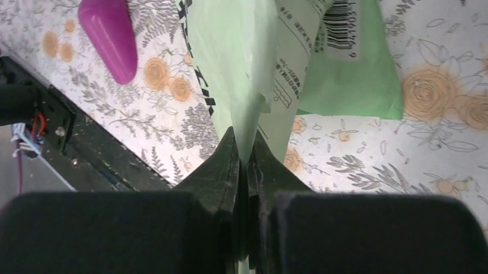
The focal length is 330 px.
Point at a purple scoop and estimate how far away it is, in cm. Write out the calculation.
Position in the image: (104, 18)
Opposite edges: (78, 14), (126, 2)
Span in the image = sqrt((126 - 78)^2 + (14 - 2)^2) = 49 px
True span ≈ 5.7 cm
Depth = focal length * true span / span in the image = 330 * 5.7 / 49 = 38.4 cm
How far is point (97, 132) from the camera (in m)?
0.46
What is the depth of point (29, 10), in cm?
51.4
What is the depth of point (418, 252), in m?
0.03
